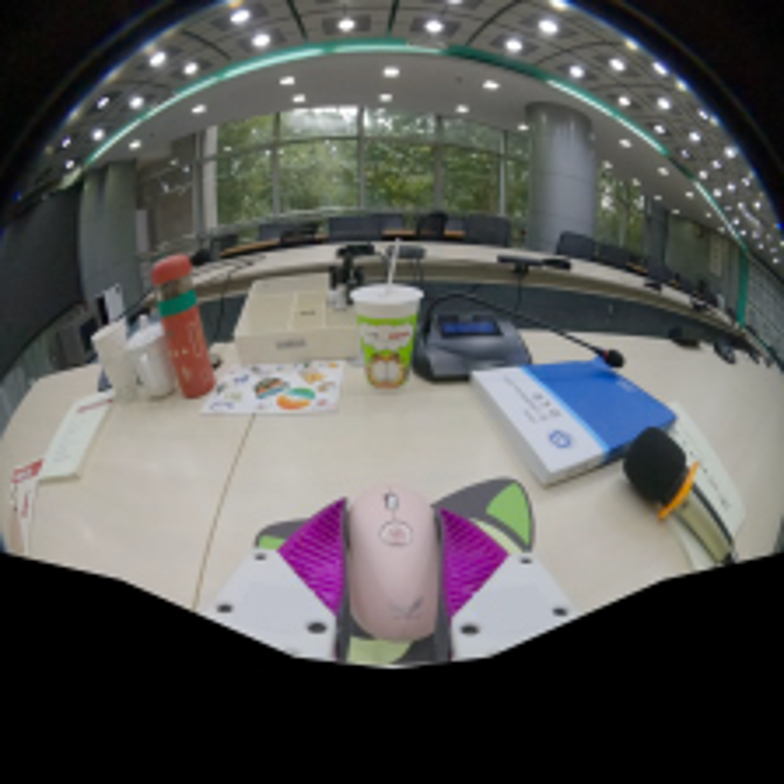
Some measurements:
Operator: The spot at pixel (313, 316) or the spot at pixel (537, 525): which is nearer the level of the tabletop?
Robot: the spot at pixel (537, 525)
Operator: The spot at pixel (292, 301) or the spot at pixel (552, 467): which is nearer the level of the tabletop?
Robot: the spot at pixel (552, 467)
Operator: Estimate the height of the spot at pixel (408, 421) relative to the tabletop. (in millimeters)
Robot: roughly 0 millimeters
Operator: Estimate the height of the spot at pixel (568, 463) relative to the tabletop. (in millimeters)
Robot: roughly 27 millimeters
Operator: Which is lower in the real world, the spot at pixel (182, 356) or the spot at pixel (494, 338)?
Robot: the spot at pixel (494, 338)
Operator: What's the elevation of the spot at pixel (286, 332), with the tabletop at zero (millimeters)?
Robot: roughly 54 millimeters
